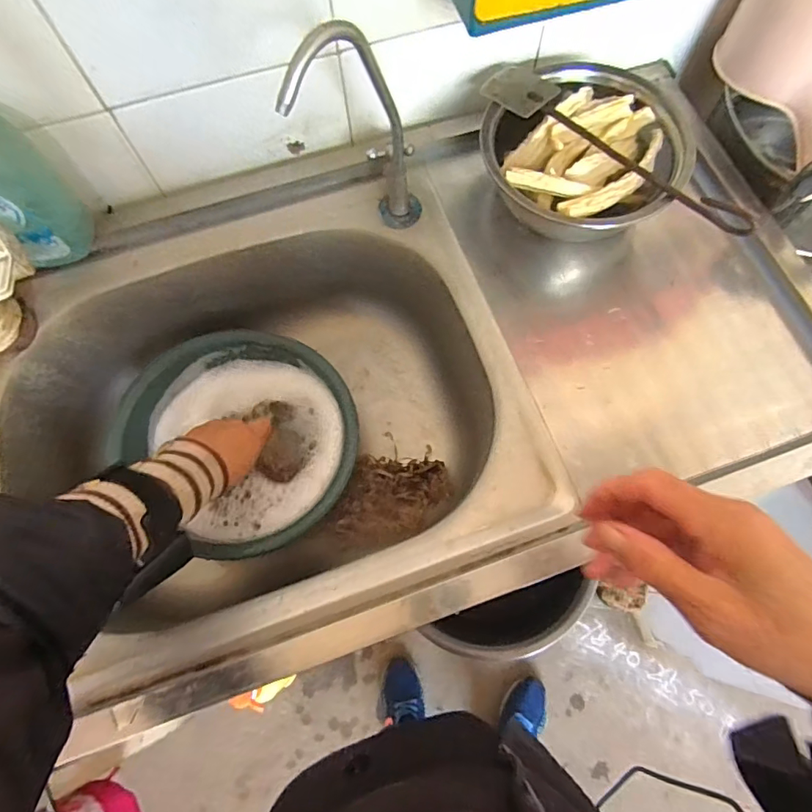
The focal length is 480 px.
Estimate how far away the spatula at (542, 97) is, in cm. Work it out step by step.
Edge pixels: (491, 74), (755, 222)
Actual size ≈ 26.4 cm
Size in pixels = √((755 − 491)² + (222 − 74)²) = 303 px
Depth = focal length × actual size / size in pixels = 480 × 26.4 / 303 = 41.8 cm
